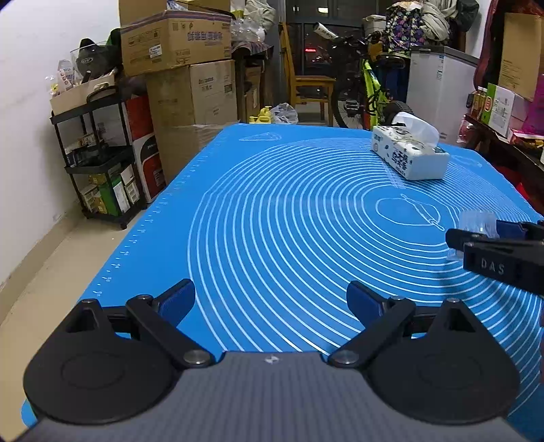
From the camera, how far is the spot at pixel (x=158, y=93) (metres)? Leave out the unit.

0.861

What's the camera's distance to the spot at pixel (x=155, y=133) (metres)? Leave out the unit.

0.989

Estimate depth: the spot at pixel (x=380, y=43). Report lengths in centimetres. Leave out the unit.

167.0

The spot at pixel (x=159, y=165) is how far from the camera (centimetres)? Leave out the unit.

111.5

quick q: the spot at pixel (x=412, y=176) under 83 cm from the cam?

yes

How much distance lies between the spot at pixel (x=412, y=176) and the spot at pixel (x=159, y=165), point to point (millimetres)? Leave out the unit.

1095

